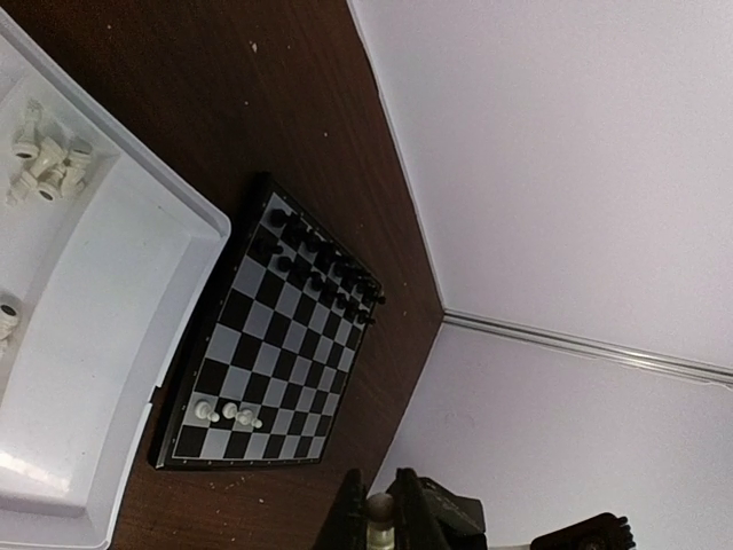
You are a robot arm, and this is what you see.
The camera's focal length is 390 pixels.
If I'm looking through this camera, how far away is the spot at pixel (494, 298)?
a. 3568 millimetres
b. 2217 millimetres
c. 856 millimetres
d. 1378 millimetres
c. 856 millimetres
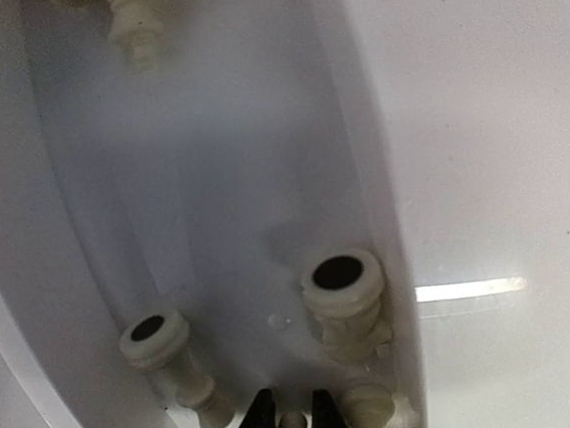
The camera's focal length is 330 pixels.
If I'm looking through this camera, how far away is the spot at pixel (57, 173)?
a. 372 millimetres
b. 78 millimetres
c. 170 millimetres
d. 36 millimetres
b. 78 millimetres
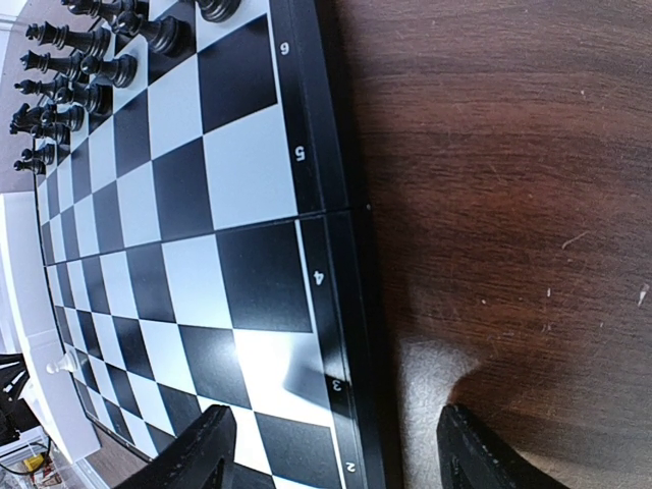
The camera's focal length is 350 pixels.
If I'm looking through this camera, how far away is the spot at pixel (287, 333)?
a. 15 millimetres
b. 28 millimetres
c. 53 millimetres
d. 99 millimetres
d. 99 millimetres
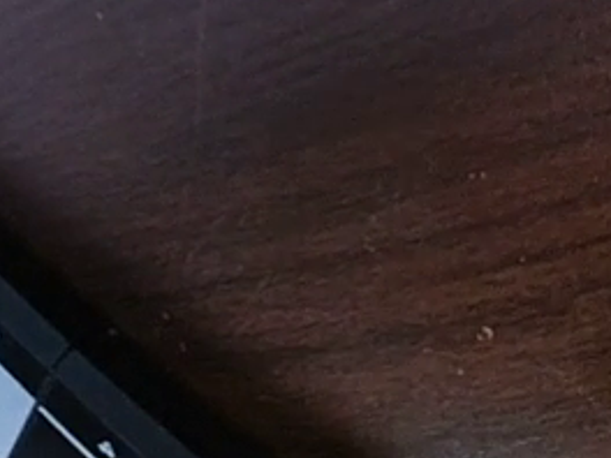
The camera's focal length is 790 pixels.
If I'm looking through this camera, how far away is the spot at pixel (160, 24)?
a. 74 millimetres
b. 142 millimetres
b. 142 millimetres
